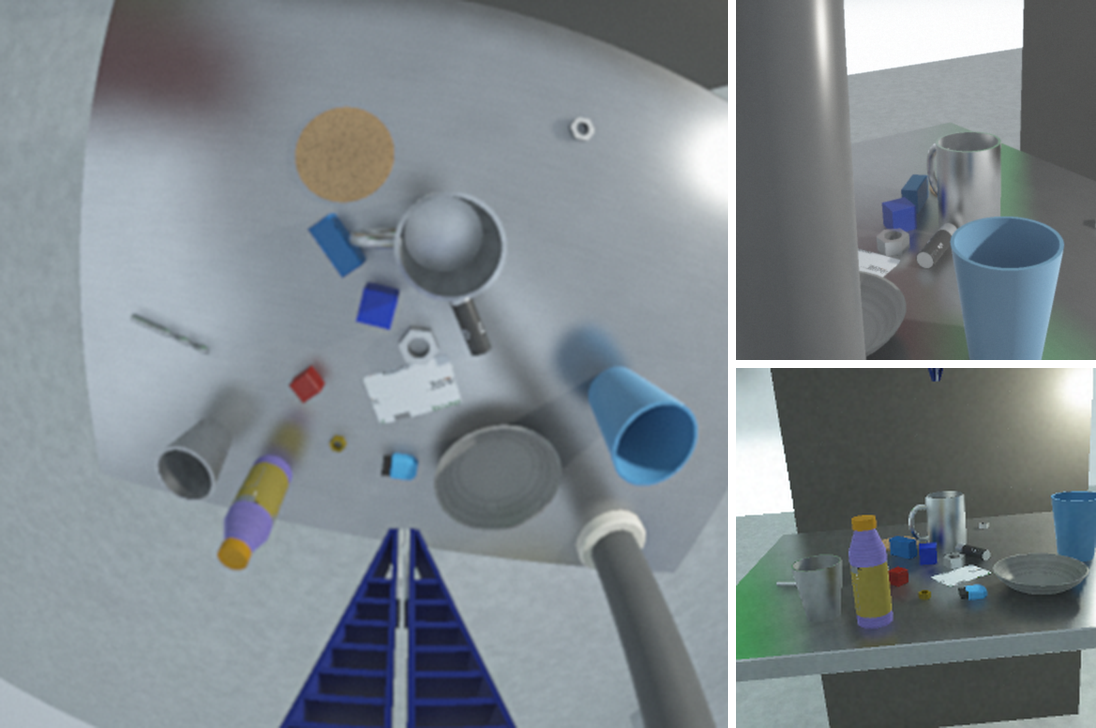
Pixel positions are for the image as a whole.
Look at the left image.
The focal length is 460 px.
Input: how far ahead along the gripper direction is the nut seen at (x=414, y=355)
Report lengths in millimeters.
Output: 293
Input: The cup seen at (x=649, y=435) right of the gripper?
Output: yes
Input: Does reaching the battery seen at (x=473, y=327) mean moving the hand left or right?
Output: right
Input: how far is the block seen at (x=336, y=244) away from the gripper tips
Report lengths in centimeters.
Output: 28.6
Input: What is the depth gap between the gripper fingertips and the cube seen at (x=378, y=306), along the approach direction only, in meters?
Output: 0.275
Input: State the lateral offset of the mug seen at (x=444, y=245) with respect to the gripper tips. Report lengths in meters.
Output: right 0.030
